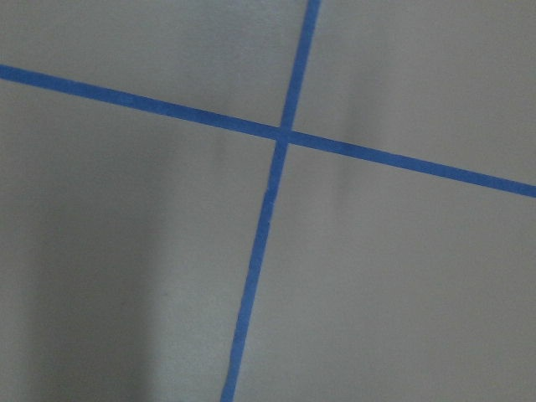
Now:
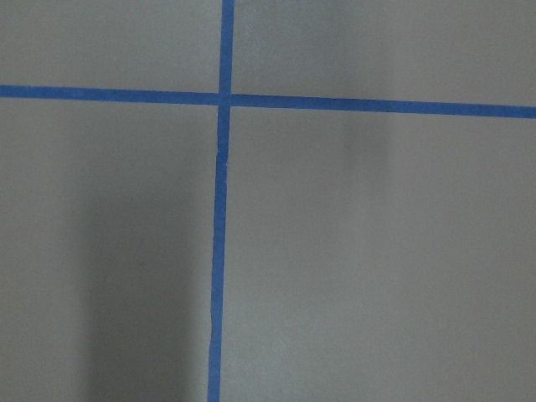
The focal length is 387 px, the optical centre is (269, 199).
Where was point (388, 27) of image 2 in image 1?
[455, 93]
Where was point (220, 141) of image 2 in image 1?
[272, 178]
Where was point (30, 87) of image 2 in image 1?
[75, 82]
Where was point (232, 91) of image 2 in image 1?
[293, 128]
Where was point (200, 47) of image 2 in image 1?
[268, 76]
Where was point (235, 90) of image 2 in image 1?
[296, 128]
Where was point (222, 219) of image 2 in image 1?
[259, 257]
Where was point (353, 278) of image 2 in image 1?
[377, 335]
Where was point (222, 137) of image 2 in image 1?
[274, 174]
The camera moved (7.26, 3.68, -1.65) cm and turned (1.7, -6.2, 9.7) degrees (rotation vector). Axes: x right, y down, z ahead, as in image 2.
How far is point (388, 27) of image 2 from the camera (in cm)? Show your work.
In image 1: (455, 93)
Lens distortion: small
With the camera's turn undone = (455, 93) rotated by (-1.7, 6.2, -9.7) degrees = (486, 65)
Parallax in x = 486 - 388 = 98 px
Pixels from centre = 486 - 269 = 217 px
Depth = (focal length × move right - pixels from centre × move ahead) / parallax = (387 × 7.26 - 217 × (-1.65)) / 98 = (2809.62 - (-358.05)) / 98 = 3167.67 / 98 = 32.3 cm
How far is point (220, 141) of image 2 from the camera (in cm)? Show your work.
In image 1: (272, 178)
Lens distortion: small
With the camera's turn undone = (272, 178) rotated by (-1.7, 6.2, -9.7) degrees = (311, 186)
Parallax in x = 311 - 220 = 91 px
Pixels from centre = 311 - 269 = 42 px
Depth = (focal length × move right - pixels from centre × move ahead) / parallax = (387 × 7.26 - 42 × (-1.65)) / 91 = (2809.62 - (-69.3)) / 91 = 2878.92 / 91 = 31.6 cm
